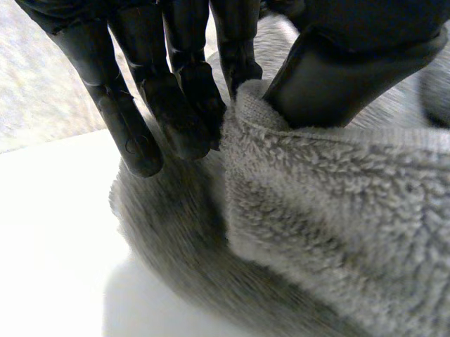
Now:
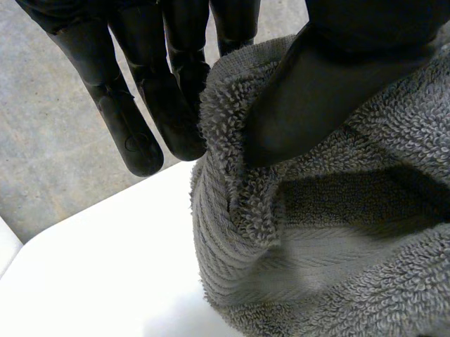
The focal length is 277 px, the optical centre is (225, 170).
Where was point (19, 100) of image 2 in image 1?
out of view
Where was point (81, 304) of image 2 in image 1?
out of view
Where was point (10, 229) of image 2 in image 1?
out of view
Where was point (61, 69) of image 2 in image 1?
out of view
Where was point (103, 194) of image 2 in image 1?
out of view
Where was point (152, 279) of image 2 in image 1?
out of view
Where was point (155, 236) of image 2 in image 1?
out of view
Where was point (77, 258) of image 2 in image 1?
out of view
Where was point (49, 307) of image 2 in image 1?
out of view
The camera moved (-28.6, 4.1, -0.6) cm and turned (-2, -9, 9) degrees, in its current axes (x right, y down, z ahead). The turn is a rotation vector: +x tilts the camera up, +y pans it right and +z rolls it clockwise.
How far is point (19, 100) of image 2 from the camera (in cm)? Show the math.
Match in image 1: out of view, so can't triangulate
Depth by eye ≈ 50.6 cm
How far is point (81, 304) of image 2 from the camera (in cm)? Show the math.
Match in image 1: out of view, so can't triangulate
Depth by eye ≈ 34.9 cm
